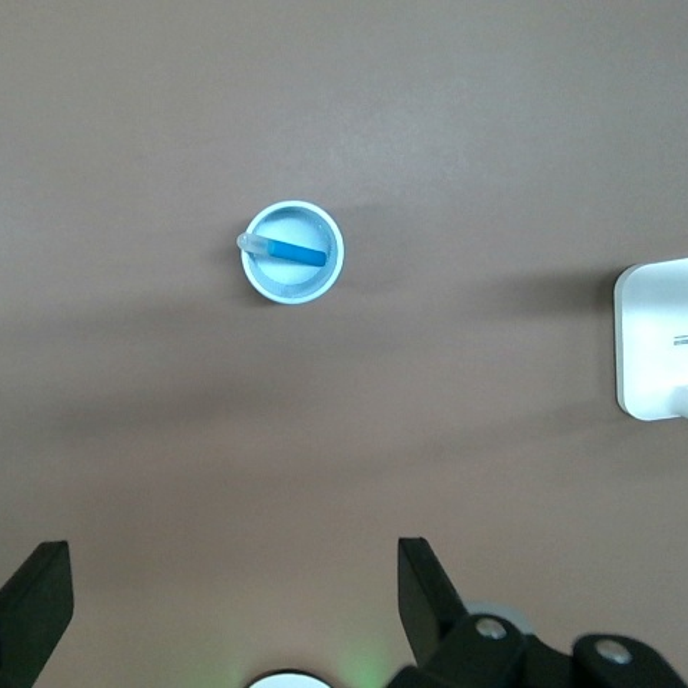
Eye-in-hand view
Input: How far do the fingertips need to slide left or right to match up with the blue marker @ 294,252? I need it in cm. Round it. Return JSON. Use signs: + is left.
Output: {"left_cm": -4}
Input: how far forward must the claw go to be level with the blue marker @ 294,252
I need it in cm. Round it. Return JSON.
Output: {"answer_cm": 38}
